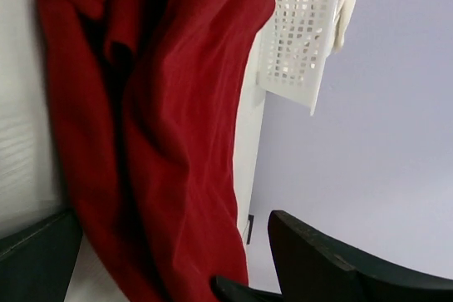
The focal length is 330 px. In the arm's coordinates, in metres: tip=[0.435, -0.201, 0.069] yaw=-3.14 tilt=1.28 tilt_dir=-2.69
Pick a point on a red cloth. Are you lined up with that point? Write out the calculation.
Red cloth: at (148, 48)
Going straight down, the gripper lands at: (173, 215)
Gap right in the picture ≈ -0.008 m
Gap up in the picture ≈ 0.072 m
Picture right, in the arm's axes = (cos(yaw), sin(yaw)) = (cos(-3.14), sin(-3.14)) = (-1.000, -0.002)
Picture up, in the arm's axes = (-sin(yaw), cos(yaw)) = (0.002, -1.000)
Move = gap right · picture right + gap up · picture up = -0.008 · (-1.000, -0.002) + 0.072 · (0.002, -1.000) = (0.008, -0.072) m
Goal = tip + move = (0.435, -0.201) + (0.008, -0.072) = (0.443, -0.273) m
Length of the move = √(0.008² + (-0.072)²) = 0.072 m
Lined up (within 0.02 m)? 0.072 ≥ 0.02, so no
